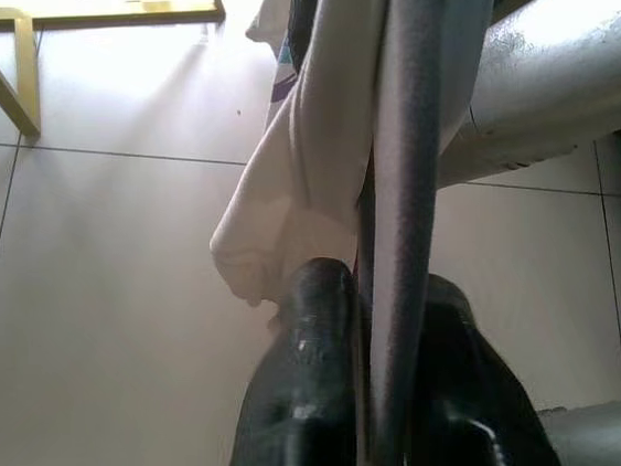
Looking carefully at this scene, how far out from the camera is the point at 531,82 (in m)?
0.235

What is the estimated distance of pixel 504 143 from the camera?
267 millimetres

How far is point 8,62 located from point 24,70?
42mm

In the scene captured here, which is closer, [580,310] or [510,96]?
[510,96]

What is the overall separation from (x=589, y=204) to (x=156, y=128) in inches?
34.04

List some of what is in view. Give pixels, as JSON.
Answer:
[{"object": "garment", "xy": [291, 197]}]

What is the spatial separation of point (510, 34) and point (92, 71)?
778 millimetres

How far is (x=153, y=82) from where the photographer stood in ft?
2.681

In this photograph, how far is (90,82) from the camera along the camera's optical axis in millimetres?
803

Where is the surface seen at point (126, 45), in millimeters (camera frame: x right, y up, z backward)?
(-340, 345, -825)

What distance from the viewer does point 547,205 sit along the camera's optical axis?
0.863 metres

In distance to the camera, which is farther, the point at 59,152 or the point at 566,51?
the point at 59,152

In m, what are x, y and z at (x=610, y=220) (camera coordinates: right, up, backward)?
(0.620, 0.026, -0.878)

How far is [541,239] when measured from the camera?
0.843 m

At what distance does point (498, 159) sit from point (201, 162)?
0.610 meters

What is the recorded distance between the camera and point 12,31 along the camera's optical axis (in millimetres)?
829

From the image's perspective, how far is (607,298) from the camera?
0.819 m

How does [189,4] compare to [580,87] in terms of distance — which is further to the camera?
[189,4]
